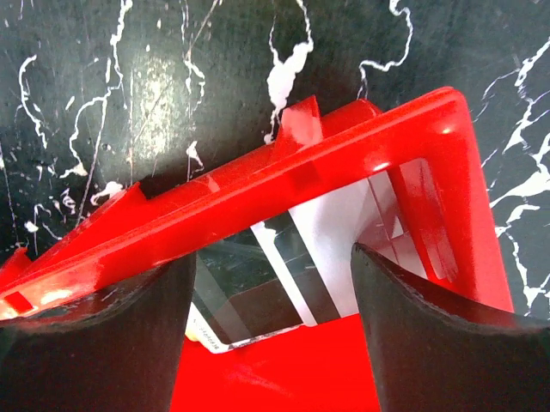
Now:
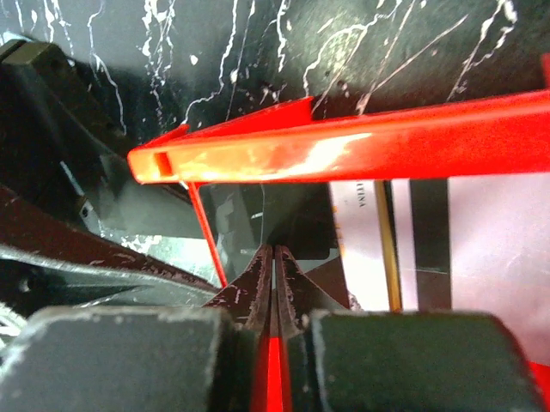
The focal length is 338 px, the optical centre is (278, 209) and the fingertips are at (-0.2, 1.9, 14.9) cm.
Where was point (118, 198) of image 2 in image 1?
out of view
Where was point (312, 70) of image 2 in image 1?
[75, 140]
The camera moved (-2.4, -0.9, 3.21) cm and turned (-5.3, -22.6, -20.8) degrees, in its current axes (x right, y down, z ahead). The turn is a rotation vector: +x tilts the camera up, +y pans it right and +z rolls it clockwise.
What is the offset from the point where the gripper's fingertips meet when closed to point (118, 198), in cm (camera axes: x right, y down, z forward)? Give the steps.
Match in image 1: out of view, so can't triangulate
Estimated depth ≈ 17.3 cm
Right of the camera = (x − centre x) × depth / focal length = (118 − 278) × 17.3 / 338 = -8.2 cm
Down from the camera = (y − centre y) × depth / focal length = (198 − 209) × 17.3 / 338 = -0.6 cm
Offset = (right, down, depth) − fingertips = (-8.2, -0.6, 17.3) − (-0.2, 1.9, 14.9) = (-8.0, -2.5, 2.4) cm
Would the fingertips close on that exact spot? no
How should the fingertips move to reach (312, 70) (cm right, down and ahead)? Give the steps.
Match in image 1: (75, 140)
Lens distortion: small
With the camera's turn undone = (75, 140) rotated by (5.3, 22.6, 20.8) degrees = (260, 78)
Shift in x = 260 − 312 = -52 px
Pixels from centre = 260 − 278 = -18 px
Depth = (focal length × move right − pixels from centre × move ahead) / shift = (338 × (-2.4) − (-18) × 3.21) / (-52) = (-811.2 − (-57.78)) / (-52) = -753.42 / (-52) = 14.5 cm
Right of the camera = (x − centre x) × depth / focal length = (312 − 278) × 14.5 / 338 = 1.5 cm
Down from the camera = (y − centre y) × depth / focal length = (70 − 209) × 14.5 / 338 = -6.0 cm
Offset = (right, down, depth) − fingertips = (1.5, -6.0, 14.5) − (-0.2, 1.9, 14.9) = (1.7, -7.9, -0.4) cm
Would the fingertips close on that exact spot? no
